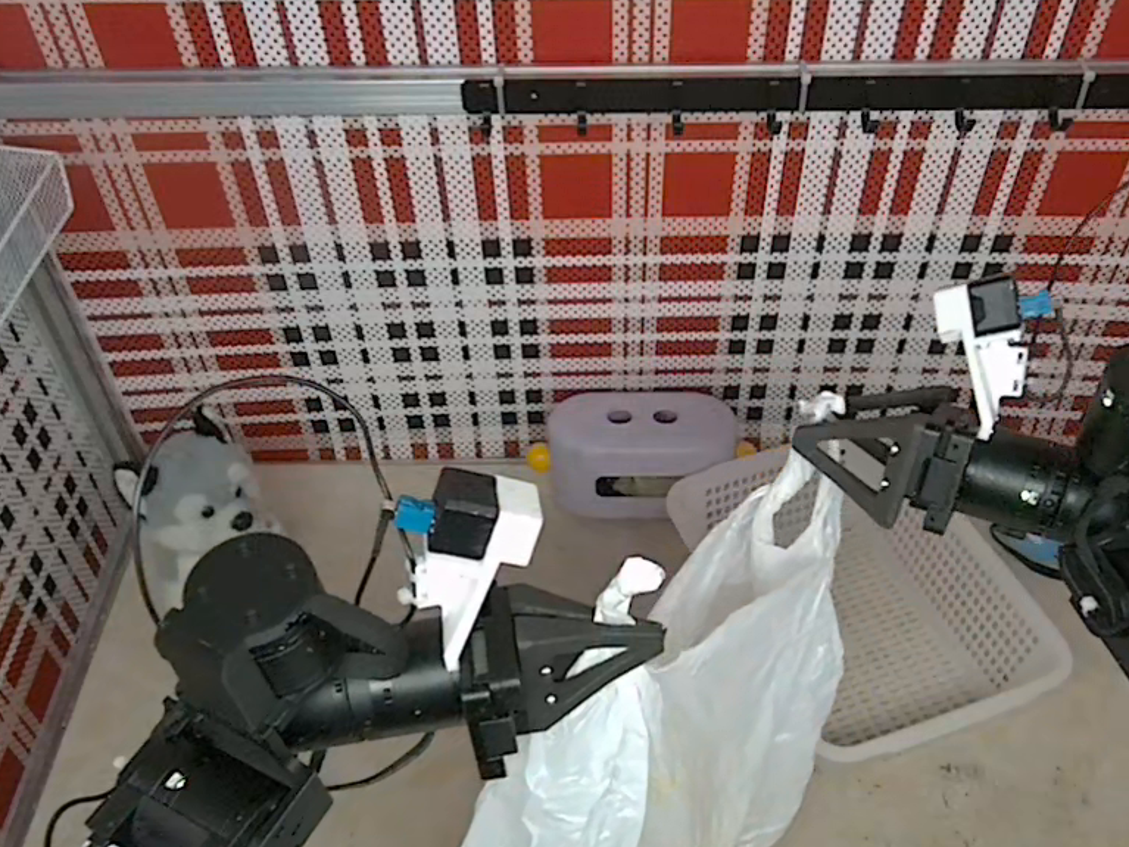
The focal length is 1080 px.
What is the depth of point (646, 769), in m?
0.594
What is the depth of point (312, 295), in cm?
110.1
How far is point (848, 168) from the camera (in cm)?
100.6
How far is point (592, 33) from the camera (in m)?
0.896
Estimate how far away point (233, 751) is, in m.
0.533
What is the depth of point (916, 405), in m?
0.707
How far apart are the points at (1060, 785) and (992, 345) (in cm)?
51.7
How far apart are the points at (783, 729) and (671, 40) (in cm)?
57.9
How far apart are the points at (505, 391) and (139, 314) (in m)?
0.387
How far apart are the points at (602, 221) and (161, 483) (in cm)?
47.7
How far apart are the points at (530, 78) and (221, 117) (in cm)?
27.7
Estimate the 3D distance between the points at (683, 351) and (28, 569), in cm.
70.5
